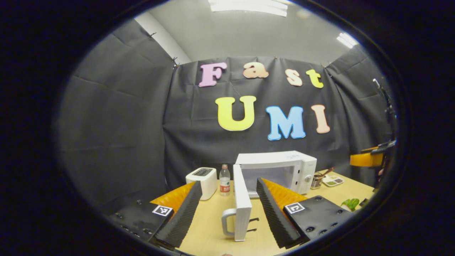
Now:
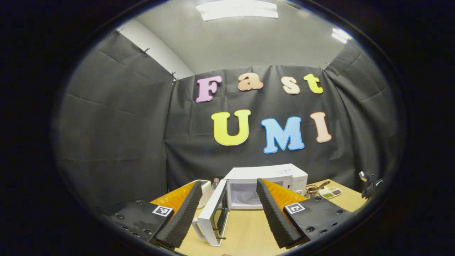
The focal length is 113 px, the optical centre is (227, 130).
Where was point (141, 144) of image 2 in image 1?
[138, 129]
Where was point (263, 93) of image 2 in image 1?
[268, 82]
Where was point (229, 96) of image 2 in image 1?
[234, 83]
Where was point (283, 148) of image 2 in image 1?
[286, 136]
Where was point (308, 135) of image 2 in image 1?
[309, 125]
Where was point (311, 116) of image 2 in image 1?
[312, 107]
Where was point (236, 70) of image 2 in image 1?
[241, 59]
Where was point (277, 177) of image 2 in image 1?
[288, 162]
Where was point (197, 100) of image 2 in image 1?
[200, 84]
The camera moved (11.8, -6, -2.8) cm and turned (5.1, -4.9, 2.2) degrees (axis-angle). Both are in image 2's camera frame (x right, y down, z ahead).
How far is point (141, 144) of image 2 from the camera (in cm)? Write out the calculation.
Same point in image 1: (138, 129)
Lens distortion: too large to triangulate
Depth by eye ≈ 76.4 cm
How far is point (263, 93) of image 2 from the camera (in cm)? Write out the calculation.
Same point in image 1: (268, 82)
Lens distortion: too large to triangulate
Depth by eye ≈ 102.6 cm
